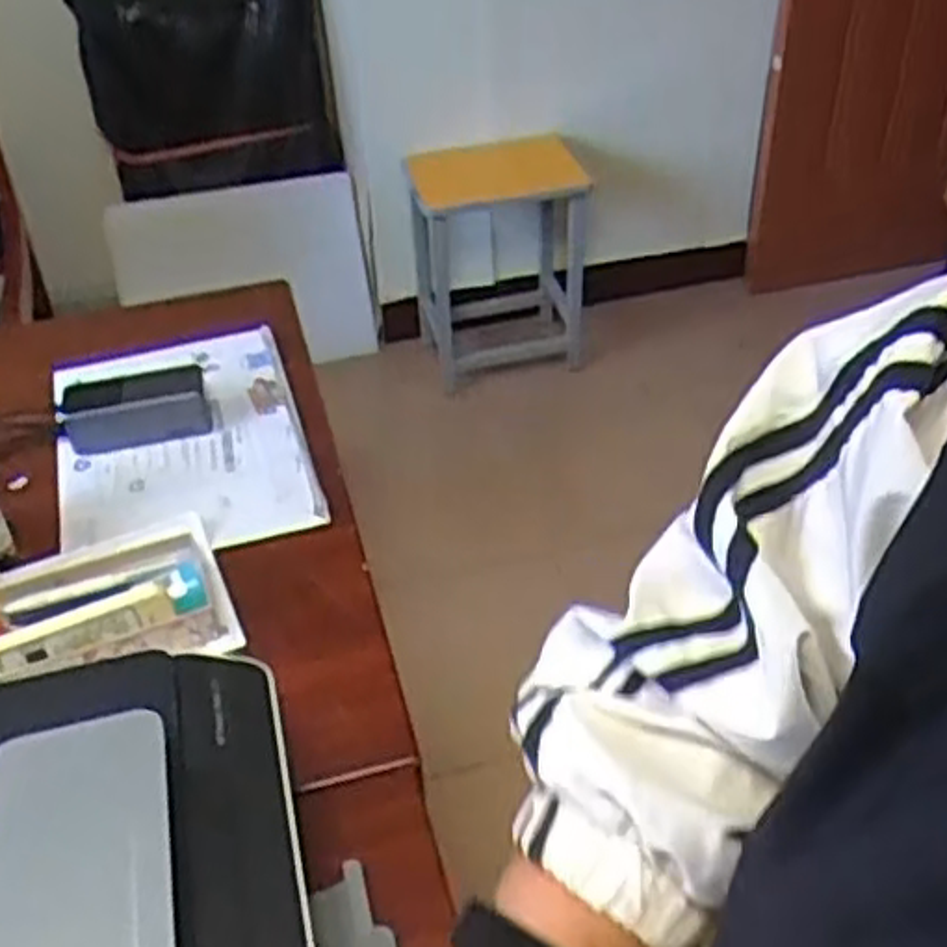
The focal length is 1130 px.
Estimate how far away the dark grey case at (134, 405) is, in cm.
108.6
